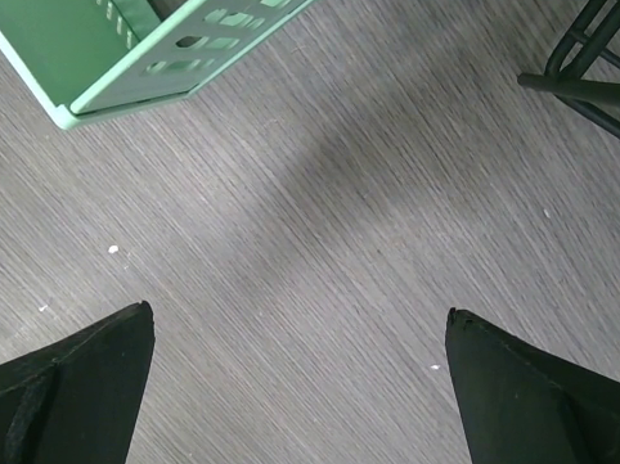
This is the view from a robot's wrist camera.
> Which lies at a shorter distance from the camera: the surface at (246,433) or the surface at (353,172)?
The surface at (353,172), I think.
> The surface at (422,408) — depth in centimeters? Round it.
Estimated at 26 cm.
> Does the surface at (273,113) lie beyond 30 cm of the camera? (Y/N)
N.
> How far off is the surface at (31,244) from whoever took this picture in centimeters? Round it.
Around 26 cm.
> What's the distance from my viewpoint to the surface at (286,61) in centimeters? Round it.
Approximately 21 cm.
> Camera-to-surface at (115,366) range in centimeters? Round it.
Somewhere near 12 cm.
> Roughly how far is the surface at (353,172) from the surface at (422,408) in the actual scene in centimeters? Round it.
That's roughly 13 cm.
